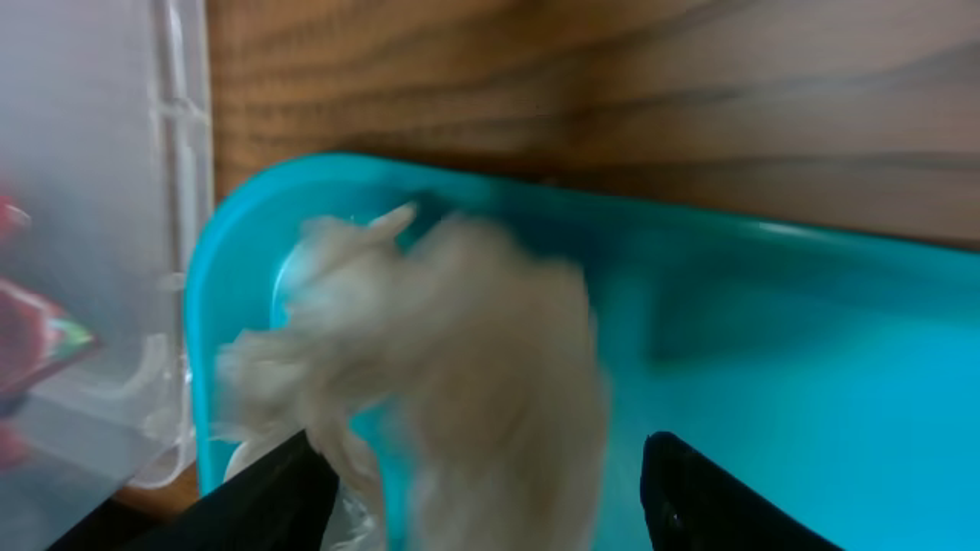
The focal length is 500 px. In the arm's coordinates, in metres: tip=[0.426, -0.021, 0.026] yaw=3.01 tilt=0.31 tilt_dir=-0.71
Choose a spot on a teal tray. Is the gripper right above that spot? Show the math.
Teal tray: pixel (790, 331)
Going straight down, the gripper lands at: (487, 453)
Error right in the image ≈ 0.058 m
Error up in the image ≈ 0.019 m
Image right, in the arm's axes = (cos(yaw), sin(yaw)) = (cos(3.01), sin(3.01)) = (-0.991, 0.131)
Image up, in the arm's axes = (-sin(yaw), cos(yaw)) = (-0.131, -0.991)
Move = error right · image right + error up · image up = 0.058 · (-0.991, 0.131) + 0.019 · (-0.131, -0.991) = (-0.060, -0.011) m
Target = tip + move = (0.426, -0.021) + (-0.060, -0.011) = (0.366, -0.032) m
Distance to move = √((-0.060)² + (-0.011)²) = 0.061 m
Lined up (within 0.02 m)? 0.061 ≥ 0.02, so no
